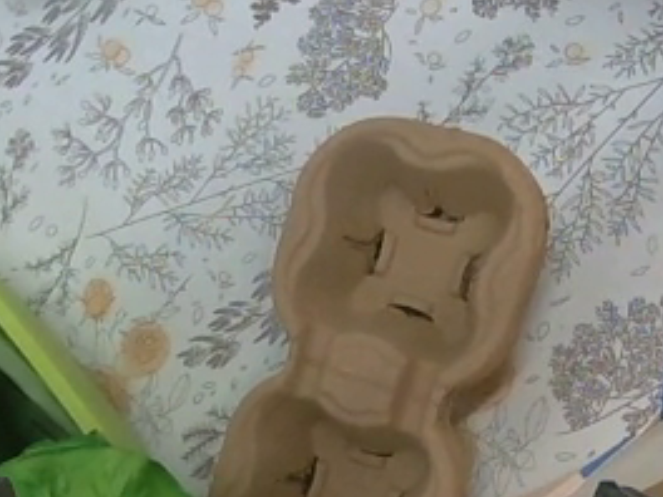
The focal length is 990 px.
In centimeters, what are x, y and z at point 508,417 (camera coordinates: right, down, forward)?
(8.0, 7.7, 44.4)

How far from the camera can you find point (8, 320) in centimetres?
44.2

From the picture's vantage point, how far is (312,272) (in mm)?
425

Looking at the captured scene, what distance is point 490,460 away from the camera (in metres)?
0.443

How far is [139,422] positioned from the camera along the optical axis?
0.503m

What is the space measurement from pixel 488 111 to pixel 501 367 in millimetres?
119

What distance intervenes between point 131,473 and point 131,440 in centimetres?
12.4

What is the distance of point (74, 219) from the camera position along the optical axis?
1.756 feet

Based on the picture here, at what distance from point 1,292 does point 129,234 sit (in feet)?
0.272

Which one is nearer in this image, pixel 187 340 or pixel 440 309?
pixel 440 309

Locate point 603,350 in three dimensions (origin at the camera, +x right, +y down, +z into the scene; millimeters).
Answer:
(120, 45, 436)

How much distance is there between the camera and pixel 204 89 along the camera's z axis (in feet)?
1.714

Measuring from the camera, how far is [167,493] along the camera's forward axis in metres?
0.361

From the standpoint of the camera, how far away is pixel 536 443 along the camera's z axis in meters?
0.438

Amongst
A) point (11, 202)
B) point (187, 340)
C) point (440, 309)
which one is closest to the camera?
point (440, 309)

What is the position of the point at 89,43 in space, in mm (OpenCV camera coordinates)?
(-131, -109, 550)

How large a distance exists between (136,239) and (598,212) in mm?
233

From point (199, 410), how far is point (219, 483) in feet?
0.261

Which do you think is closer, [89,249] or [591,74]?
[591,74]

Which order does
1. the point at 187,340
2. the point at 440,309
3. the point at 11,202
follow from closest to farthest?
1. the point at 440,309
2. the point at 187,340
3. the point at 11,202

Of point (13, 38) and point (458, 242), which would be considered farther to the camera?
point (13, 38)

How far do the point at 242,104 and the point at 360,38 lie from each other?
68 mm

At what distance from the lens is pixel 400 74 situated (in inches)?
19.26
